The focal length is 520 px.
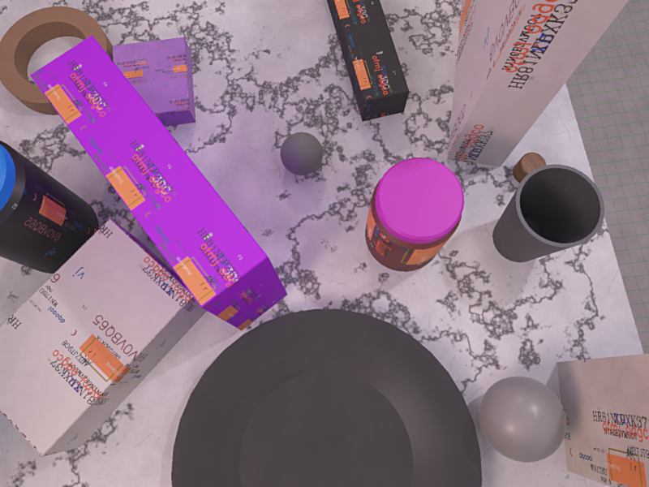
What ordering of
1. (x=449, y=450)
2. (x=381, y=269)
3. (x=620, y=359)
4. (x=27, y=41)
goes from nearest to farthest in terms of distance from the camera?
1. (x=620, y=359)
2. (x=449, y=450)
3. (x=381, y=269)
4. (x=27, y=41)

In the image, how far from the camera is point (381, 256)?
465 millimetres

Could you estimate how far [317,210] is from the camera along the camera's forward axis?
20.02 inches

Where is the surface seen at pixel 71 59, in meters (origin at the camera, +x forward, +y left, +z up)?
(0.381, 0.185, 0.135)

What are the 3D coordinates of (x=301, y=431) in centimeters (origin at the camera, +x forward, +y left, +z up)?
(45.2, 2.0, -16.3)

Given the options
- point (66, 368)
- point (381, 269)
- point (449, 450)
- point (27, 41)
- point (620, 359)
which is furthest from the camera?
point (27, 41)

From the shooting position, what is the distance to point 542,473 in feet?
1.456

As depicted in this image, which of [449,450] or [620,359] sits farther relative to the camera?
[449,450]

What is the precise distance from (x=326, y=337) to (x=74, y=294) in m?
0.215

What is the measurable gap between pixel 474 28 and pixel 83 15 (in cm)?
39.7

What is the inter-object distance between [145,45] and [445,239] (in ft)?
1.186

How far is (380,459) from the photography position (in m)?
0.445

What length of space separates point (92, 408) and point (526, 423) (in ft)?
1.106

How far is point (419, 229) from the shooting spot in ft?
1.275

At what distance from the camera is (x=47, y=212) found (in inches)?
16.21

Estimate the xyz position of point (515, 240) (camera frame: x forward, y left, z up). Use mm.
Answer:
(436, -160, 2)

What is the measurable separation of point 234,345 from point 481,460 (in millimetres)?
235

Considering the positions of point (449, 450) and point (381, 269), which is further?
point (381, 269)

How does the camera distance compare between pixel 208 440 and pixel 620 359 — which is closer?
pixel 620 359

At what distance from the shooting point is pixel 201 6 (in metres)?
0.572

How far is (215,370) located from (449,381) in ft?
0.667

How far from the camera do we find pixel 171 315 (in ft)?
1.378

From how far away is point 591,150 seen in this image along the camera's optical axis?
4.256 feet
